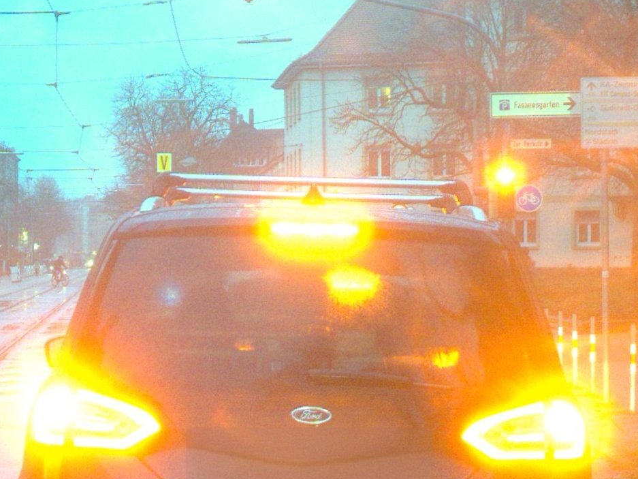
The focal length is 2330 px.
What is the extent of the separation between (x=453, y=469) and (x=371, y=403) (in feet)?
1.03

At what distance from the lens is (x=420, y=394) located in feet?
22.1

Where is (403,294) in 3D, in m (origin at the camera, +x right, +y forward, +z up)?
(0.24, 6.72, -0.16)

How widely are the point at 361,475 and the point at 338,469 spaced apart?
70 millimetres

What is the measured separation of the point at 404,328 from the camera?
21.9 ft

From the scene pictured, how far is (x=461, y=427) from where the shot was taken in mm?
6705

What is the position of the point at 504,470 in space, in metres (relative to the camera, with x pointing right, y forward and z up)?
(0.53, 6.72, -0.66)

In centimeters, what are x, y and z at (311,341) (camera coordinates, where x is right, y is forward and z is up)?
(-2, 667, -29)

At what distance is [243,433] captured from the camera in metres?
6.71

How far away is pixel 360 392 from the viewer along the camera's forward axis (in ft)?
22.0

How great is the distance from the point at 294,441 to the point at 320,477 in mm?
136

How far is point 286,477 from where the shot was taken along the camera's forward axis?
261 inches

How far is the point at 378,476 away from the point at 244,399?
44 cm

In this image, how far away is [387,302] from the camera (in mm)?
6724

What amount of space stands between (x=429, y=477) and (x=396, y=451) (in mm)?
128

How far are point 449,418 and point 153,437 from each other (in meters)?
0.86

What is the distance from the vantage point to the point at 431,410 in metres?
6.76

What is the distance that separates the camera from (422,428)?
6660 mm
